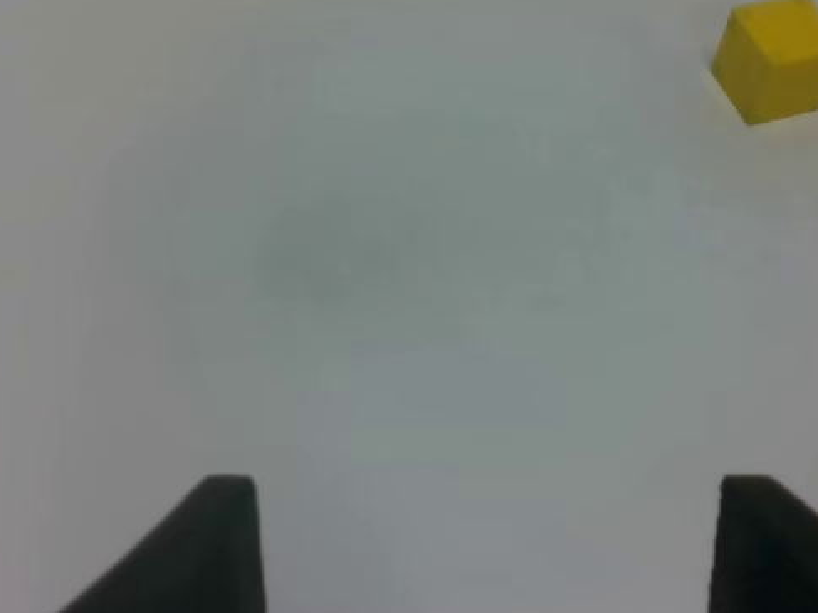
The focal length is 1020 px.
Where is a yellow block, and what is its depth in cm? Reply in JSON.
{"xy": [780, 57], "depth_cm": 45.0}
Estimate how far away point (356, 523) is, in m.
0.344
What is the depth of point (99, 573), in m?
0.337
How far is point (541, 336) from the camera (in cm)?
39.5
